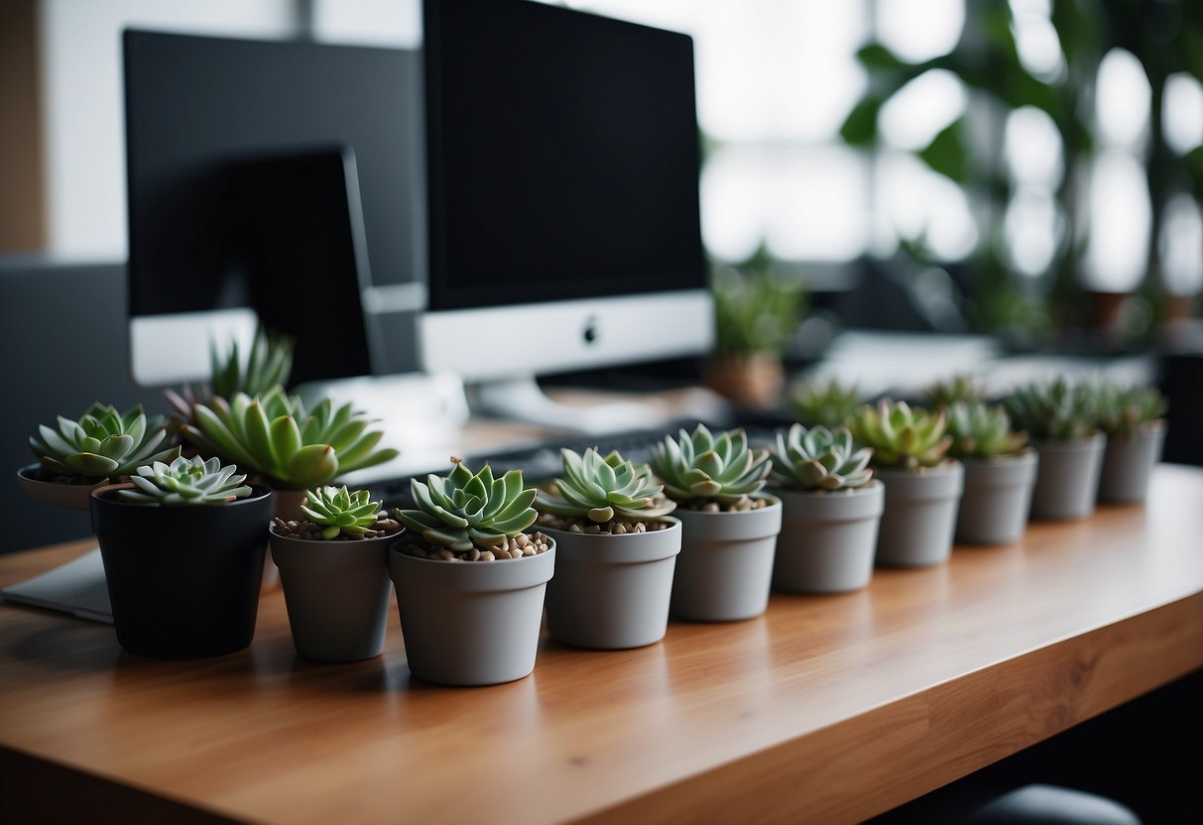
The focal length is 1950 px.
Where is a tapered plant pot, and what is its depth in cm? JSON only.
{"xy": [182, 571], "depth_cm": 113.6}
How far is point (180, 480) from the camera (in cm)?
113.8
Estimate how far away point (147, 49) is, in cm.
156.5
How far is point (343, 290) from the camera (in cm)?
166.6
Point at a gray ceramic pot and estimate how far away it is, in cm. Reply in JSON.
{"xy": [470, 616], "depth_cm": 110.5}
